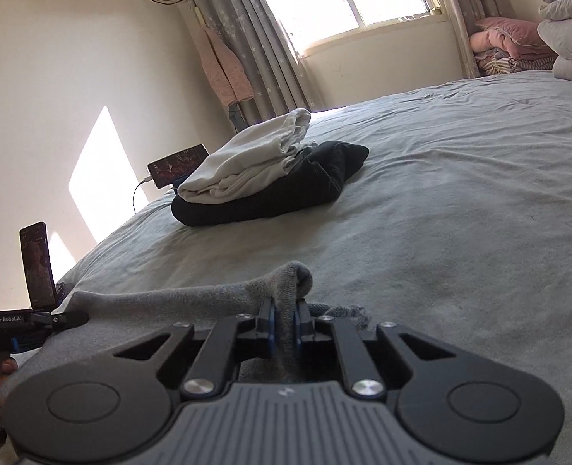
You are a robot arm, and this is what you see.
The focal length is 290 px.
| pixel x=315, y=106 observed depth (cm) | 213 |
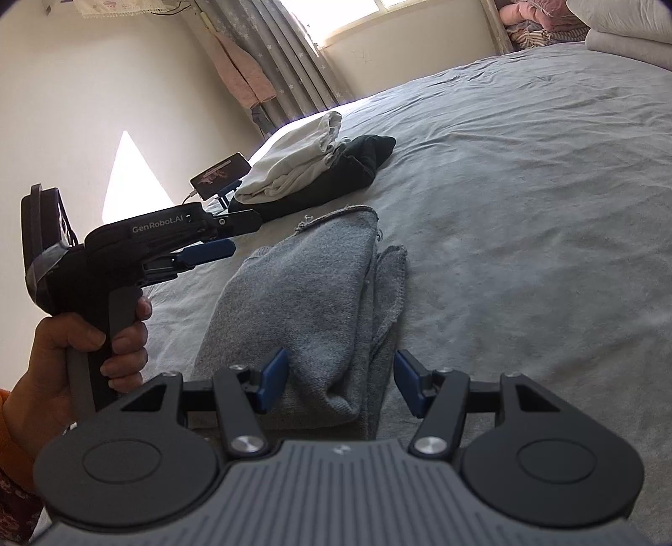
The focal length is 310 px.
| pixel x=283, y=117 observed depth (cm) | 224 |
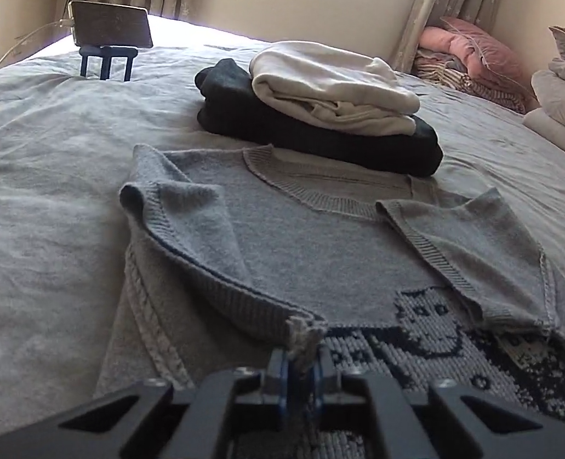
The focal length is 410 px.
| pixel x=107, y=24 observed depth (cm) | 53 |
